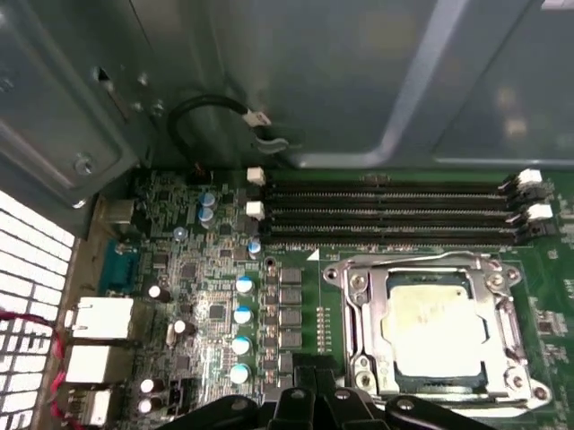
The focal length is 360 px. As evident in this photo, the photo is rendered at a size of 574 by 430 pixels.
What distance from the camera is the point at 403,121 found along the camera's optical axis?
6.82 inches

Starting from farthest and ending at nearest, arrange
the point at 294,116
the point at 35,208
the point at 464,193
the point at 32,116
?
the point at 464,193
the point at 294,116
the point at 35,208
the point at 32,116

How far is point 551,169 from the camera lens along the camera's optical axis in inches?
8.14

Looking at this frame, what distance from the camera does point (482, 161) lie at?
0.203 m

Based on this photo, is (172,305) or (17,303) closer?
(17,303)

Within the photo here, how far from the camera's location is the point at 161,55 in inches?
5.33

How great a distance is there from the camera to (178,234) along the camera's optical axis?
0.192m

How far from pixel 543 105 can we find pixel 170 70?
164 millimetres

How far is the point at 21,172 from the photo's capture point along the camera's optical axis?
120 millimetres

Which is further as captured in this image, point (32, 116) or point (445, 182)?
point (445, 182)

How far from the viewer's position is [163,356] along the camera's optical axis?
0.561ft

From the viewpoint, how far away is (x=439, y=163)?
0.670ft

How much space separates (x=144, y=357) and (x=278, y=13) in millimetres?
161

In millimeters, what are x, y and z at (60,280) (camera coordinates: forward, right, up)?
(145, -93, -25)

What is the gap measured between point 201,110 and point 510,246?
0.176 m

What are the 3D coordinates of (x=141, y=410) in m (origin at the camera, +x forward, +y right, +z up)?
(0.152, -0.062, -0.082)

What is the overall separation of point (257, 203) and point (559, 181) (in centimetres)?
17.7
